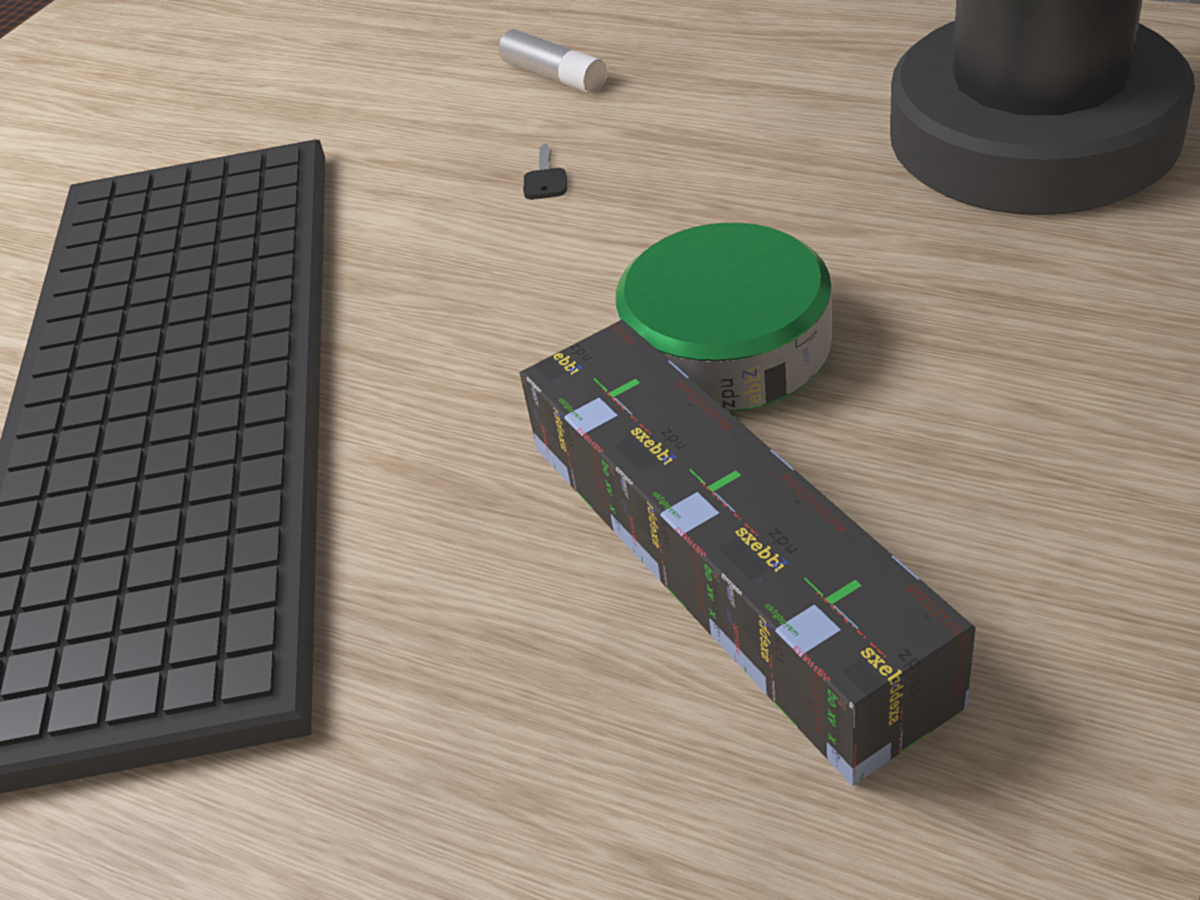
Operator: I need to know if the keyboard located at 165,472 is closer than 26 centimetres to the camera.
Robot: No
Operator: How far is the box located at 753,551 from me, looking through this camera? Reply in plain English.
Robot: The depth is 41.8 centimetres.
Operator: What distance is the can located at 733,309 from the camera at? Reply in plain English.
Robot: 51.3 centimetres from the camera.
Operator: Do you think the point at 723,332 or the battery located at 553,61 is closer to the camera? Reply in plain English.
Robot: That would be the point at 723,332.
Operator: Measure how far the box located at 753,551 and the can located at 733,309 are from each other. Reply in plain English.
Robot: They're about 12.8 centimetres apart.
